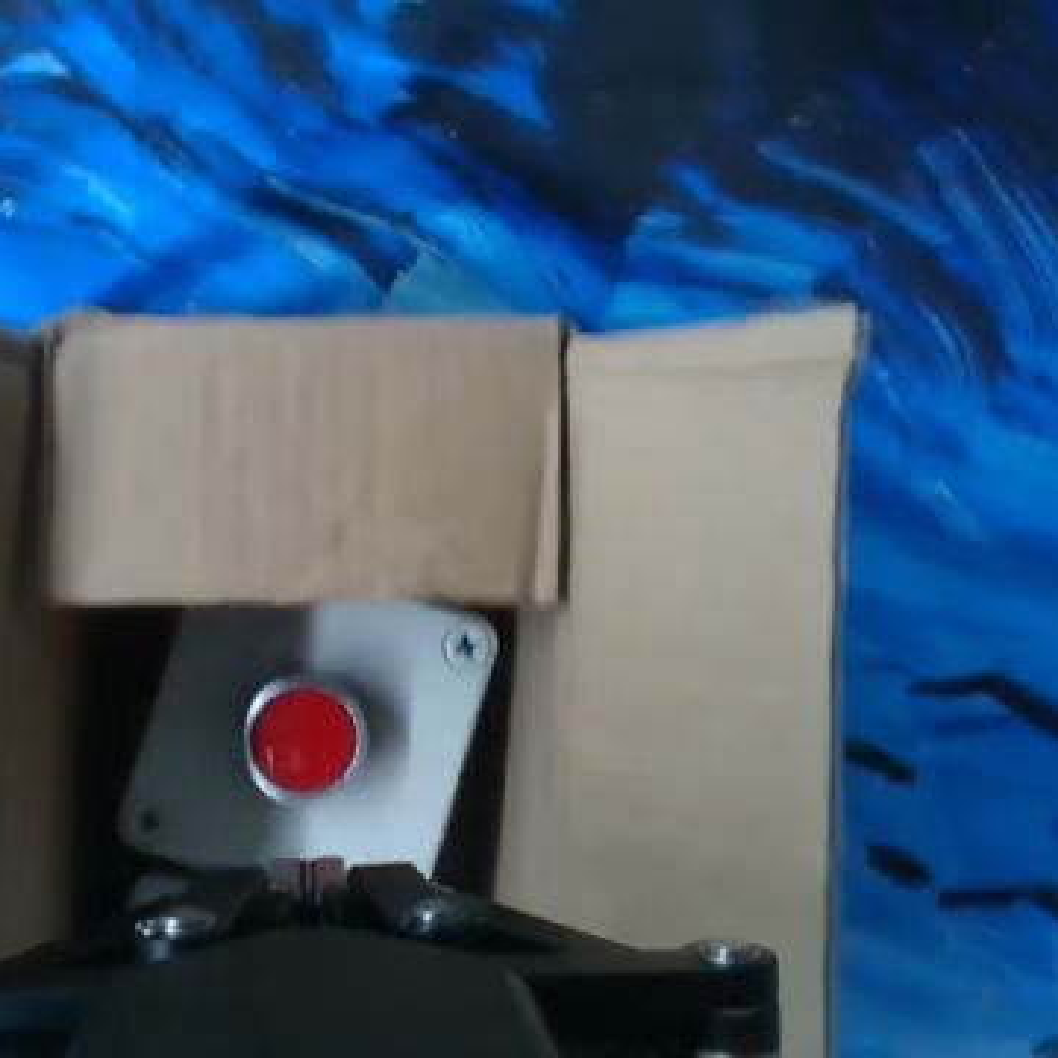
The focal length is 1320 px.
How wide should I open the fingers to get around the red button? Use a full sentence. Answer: Width-wise, the red button comes in at 0.9 inches.
